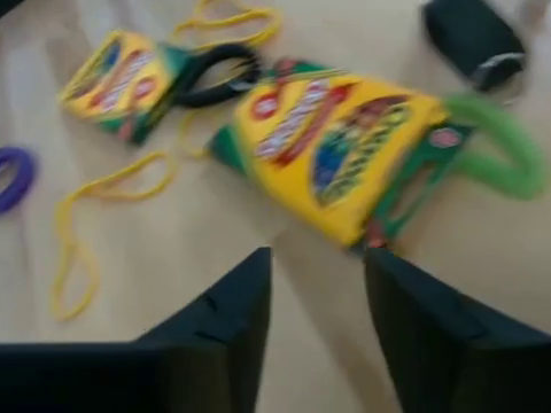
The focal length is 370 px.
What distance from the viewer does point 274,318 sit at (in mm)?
158

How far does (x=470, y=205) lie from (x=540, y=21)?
102mm

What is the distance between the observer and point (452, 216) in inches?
5.82

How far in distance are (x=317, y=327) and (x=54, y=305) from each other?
0.149m

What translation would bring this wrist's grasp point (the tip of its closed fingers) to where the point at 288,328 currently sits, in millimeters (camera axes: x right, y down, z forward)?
(-10, 32, 46)

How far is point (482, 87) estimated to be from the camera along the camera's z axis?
0.529 ft

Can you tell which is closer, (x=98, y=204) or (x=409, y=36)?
(x=409, y=36)

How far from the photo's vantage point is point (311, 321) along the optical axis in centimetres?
15.2

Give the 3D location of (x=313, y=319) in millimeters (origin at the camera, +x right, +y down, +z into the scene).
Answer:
(16, 46, 152)

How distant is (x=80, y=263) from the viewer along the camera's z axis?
0.697 feet

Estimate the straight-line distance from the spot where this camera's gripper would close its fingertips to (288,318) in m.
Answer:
0.056

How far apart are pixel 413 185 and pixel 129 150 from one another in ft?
0.573

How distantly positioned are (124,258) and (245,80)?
0.394 feet

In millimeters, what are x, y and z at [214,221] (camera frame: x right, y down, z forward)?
(-31, 8, 191)

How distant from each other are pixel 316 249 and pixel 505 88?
111 mm

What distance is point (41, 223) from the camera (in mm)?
239

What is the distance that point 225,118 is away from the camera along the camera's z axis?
0.715ft

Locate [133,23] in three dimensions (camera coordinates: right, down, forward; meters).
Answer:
(-0.113, -0.147, 0.301)

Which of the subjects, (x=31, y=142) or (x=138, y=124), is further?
(x=31, y=142)

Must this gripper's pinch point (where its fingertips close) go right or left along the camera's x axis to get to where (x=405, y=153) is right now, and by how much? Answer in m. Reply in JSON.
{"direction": "right", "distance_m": 0.038}

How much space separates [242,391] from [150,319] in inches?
4.96

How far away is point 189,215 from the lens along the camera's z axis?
19.9cm

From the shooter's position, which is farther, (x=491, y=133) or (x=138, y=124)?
(x=138, y=124)

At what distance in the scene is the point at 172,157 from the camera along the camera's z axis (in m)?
0.221

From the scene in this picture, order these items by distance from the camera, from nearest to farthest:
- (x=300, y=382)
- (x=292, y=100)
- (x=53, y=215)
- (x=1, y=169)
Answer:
(x=300, y=382), (x=292, y=100), (x=53, y=215), (x=1, y=169)

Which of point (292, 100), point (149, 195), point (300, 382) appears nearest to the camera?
point (300, 382)

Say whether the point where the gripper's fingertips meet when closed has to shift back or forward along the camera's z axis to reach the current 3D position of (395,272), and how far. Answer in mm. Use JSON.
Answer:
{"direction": "back", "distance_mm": 23}
